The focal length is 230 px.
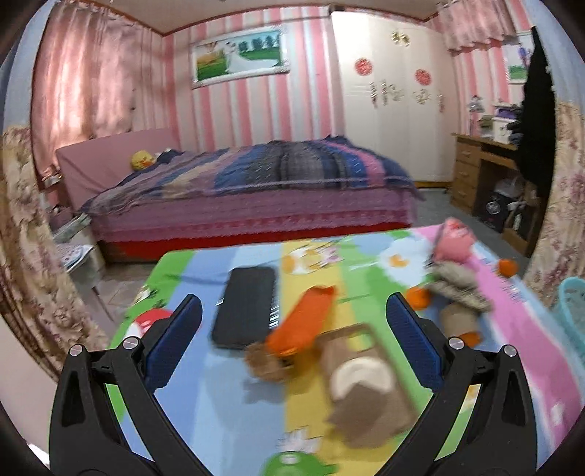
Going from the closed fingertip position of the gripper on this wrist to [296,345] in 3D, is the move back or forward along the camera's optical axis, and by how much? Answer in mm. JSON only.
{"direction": "forward", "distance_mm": 85}

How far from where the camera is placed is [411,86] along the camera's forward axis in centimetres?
189.4

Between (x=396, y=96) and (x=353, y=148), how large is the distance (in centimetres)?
125.1

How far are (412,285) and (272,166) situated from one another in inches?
36.88

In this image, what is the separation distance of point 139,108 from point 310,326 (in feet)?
9.650

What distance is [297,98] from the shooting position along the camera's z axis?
8.321ft

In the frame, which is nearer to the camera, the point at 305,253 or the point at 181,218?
the point at 305,253

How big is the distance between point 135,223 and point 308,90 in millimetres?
2508

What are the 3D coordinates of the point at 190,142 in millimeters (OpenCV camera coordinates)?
(-1425, -1260, 2749)

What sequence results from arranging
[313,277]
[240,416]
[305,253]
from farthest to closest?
[305,253], [313,277], [240,416]

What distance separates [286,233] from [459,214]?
1682 mm

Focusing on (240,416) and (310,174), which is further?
(310,174)

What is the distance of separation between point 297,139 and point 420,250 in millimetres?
2705

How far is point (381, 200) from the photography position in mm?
1046

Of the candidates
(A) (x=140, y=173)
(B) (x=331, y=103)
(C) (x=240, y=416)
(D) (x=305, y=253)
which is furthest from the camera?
(B) (x=331, y=103)

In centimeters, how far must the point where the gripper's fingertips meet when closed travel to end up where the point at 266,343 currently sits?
13.4

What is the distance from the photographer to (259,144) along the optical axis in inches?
110.22

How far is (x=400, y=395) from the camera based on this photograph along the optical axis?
16.5cm

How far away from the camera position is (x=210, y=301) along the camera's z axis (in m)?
0.324

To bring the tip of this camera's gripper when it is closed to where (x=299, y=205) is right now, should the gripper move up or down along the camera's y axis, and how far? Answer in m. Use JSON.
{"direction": "up", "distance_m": 0.165}

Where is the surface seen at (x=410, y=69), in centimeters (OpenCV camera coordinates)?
(133.8, -186.0, 179.8)

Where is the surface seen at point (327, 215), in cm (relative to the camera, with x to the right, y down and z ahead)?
(16.8, -8.4, 109.4)

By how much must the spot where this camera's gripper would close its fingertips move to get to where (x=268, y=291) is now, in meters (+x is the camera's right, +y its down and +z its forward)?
(-0.034, 0.049, 0.188)

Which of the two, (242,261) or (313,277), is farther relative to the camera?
(242,261)

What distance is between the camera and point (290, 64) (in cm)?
231.8

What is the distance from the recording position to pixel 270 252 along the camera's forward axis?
1.410 feet

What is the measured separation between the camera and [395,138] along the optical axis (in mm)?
2178
